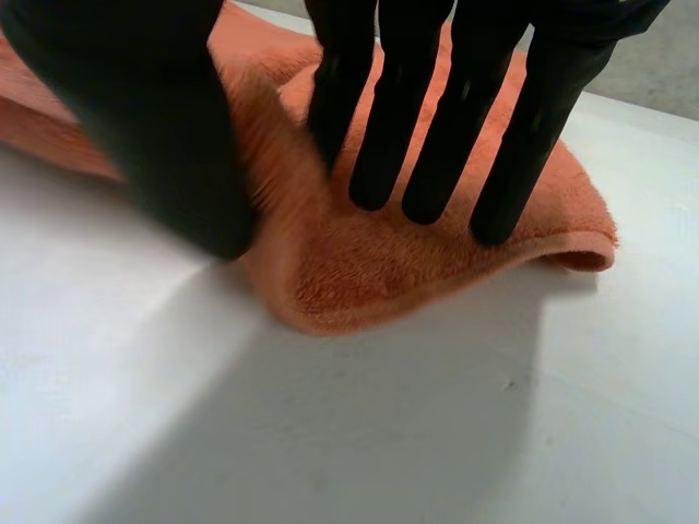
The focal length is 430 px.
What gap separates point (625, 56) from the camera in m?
0.51

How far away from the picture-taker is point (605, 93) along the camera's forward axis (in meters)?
0.54

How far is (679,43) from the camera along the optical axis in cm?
48.5
